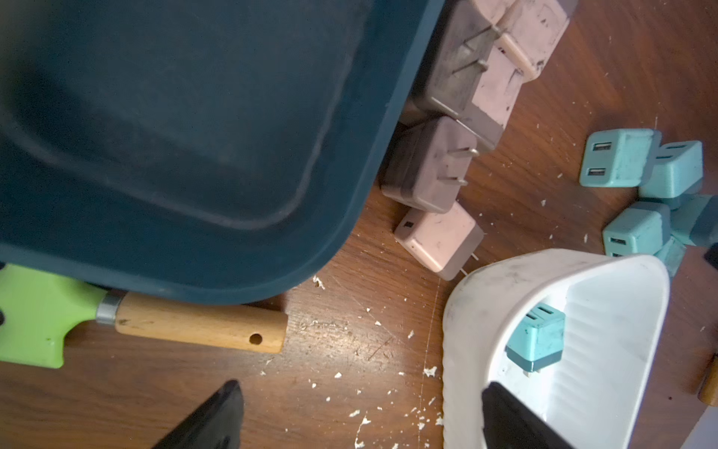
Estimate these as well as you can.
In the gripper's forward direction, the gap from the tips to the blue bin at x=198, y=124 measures 2.9 in.
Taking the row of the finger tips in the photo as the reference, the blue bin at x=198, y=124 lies above it.
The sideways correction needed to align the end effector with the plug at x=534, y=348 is 5.8 in right.
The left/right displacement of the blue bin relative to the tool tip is 3.2 in left.
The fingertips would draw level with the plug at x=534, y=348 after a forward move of 3.4 in.
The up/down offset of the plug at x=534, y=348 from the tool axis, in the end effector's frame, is 3.4 in down.
